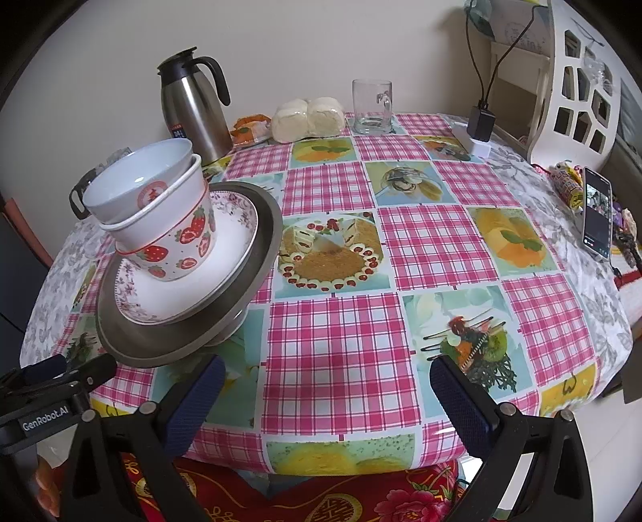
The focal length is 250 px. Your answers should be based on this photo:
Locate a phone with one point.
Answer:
(598,213)

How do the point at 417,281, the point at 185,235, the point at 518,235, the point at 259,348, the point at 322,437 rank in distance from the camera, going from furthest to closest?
the point at 518,235
the point at 417,281
the point at 259,348
the point at 185,235
the point at 322,437

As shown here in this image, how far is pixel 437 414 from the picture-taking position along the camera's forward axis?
15.9 centimetres

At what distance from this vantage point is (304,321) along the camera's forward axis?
0.223 m

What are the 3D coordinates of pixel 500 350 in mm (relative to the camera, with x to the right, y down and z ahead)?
(162, 62, 181)

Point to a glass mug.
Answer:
(371, 107)

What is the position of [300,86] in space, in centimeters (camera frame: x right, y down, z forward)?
(-6.5, -51.1, 49.1)

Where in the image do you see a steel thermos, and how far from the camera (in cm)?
[192, 109], 34.8 cm

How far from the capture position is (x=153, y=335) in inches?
6.73

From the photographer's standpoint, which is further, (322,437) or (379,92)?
(379,92)

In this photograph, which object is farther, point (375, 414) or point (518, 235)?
point (518, 235)

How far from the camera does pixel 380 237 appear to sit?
27.2 cm

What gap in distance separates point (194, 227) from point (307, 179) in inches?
8.47

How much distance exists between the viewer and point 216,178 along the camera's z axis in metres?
0.403

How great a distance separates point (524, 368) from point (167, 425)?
0.262 meters

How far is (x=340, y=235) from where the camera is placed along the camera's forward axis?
0.279 metres

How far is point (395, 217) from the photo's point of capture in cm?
28.8

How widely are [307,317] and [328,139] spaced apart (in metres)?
0.382

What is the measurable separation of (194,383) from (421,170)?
400mm

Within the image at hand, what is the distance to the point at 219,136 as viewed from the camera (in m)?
0.431
